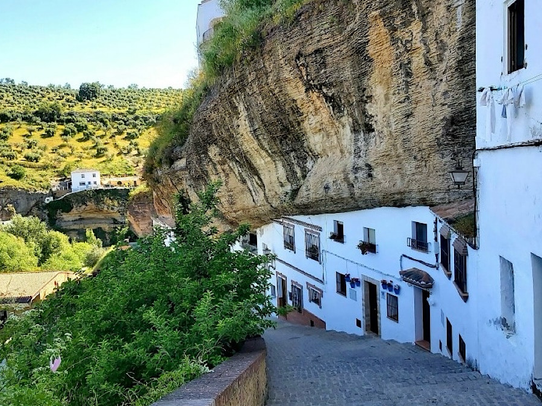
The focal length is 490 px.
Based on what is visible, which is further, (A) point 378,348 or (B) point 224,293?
(A) point 378,348

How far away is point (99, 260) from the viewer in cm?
3897

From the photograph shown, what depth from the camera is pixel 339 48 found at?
1002 centimetres

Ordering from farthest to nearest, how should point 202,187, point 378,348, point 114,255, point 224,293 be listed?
point 202,187, point 378,348, point 114,255, point 224,293

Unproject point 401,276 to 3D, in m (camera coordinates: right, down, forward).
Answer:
(3.26, 1.84, 12.23)

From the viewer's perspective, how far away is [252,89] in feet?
41.1

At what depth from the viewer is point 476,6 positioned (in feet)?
24.0

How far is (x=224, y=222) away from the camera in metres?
18.4

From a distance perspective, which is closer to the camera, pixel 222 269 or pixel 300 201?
pixel 222 269

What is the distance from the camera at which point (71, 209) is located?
50.1m

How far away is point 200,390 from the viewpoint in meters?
4.29

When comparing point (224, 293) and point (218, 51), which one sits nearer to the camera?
point (224, 293)

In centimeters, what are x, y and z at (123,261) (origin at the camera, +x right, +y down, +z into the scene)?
(-275, 109, 905)

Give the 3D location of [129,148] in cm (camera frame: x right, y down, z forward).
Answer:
(-1919, -745, 6600)

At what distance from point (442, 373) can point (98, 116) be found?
74.2 m

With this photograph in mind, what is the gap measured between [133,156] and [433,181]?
194 feet

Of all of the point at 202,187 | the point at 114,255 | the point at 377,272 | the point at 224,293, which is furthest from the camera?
the point at 202,187

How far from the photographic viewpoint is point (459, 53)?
8167mm

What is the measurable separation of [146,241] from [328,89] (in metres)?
5.19

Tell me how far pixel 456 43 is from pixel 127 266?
6431 mm

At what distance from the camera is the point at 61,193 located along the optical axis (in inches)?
1999

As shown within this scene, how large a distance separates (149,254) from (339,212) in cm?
815

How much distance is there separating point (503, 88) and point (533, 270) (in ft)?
7.80
